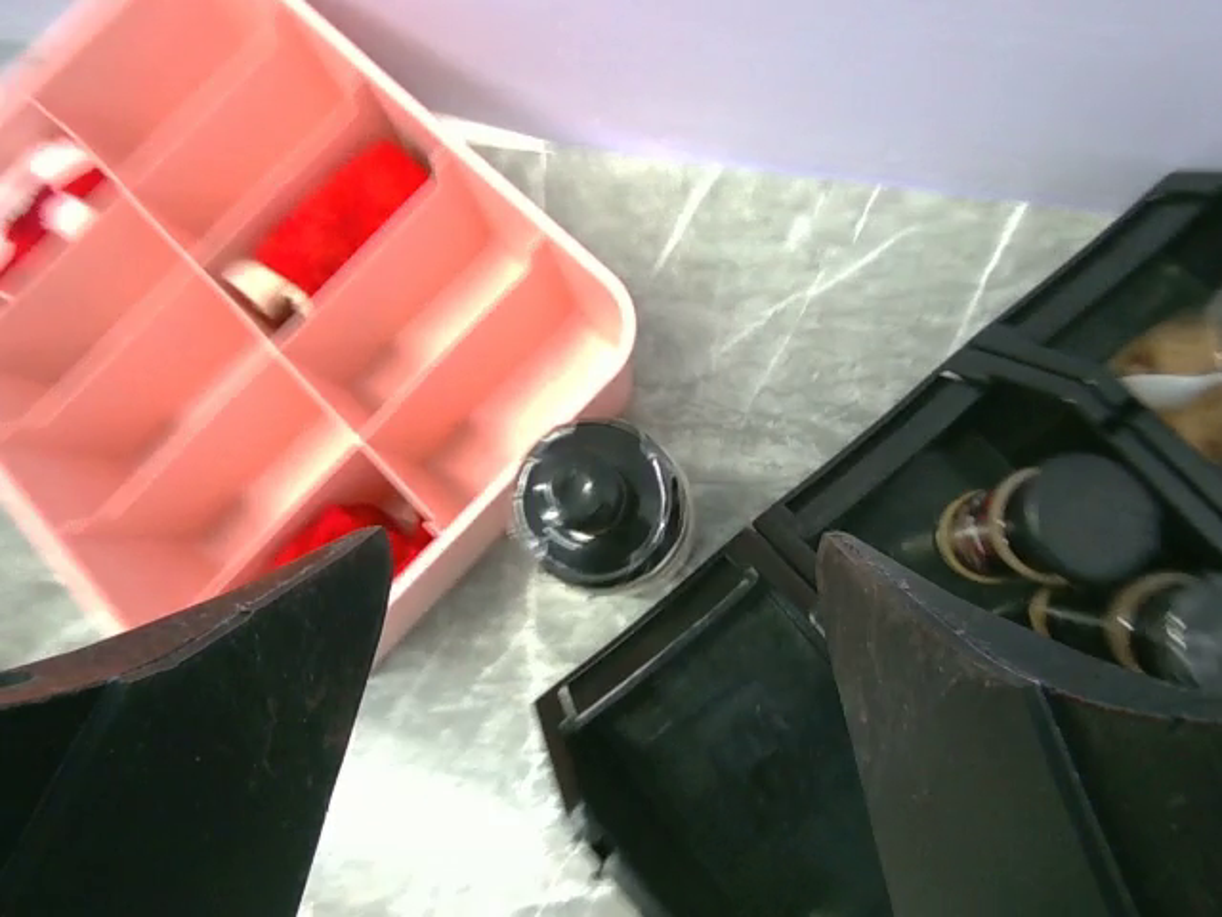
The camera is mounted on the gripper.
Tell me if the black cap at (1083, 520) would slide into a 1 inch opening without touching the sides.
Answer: Nope.
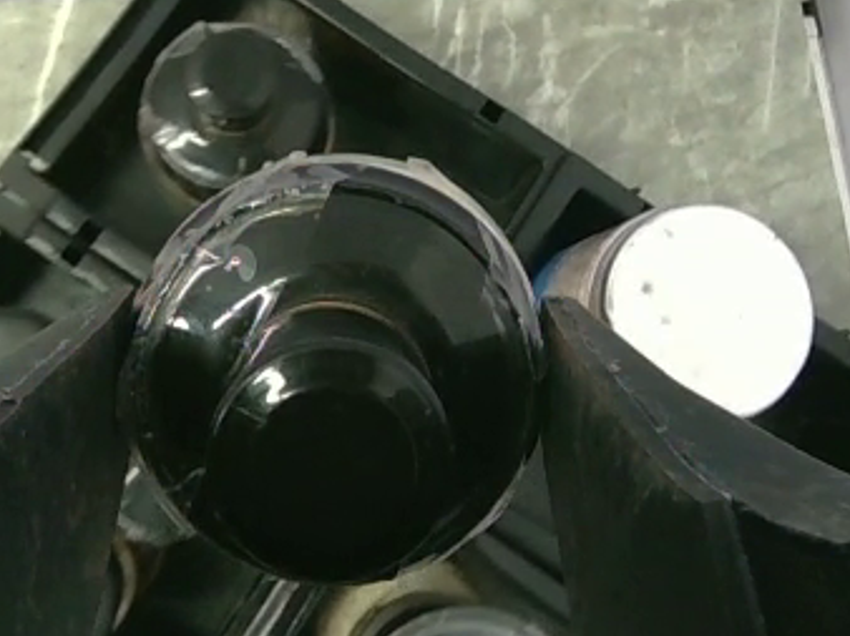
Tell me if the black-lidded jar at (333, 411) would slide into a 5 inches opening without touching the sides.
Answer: Yep.
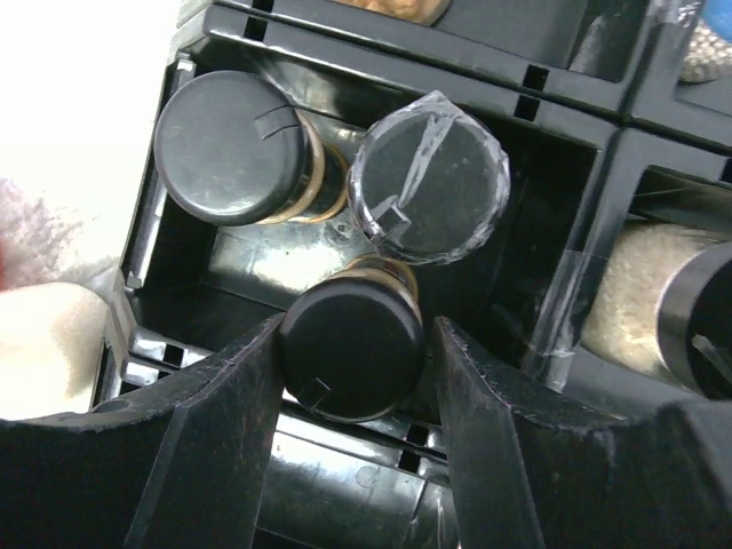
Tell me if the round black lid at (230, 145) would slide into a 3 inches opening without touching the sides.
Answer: Yep.
